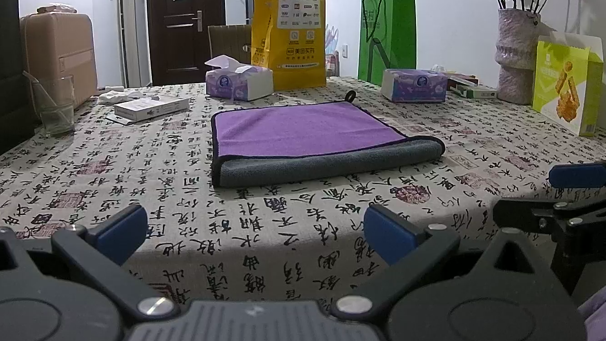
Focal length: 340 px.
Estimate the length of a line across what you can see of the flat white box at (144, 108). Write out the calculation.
Actual size ≈ 15.2 cm
Endpoints: (117, 115), (188, 99)
Size in pixels = √((188 − 117)² + (115 − 99)²) = 73 px
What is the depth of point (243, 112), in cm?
64.5
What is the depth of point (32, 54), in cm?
56.6
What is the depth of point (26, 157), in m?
0.444
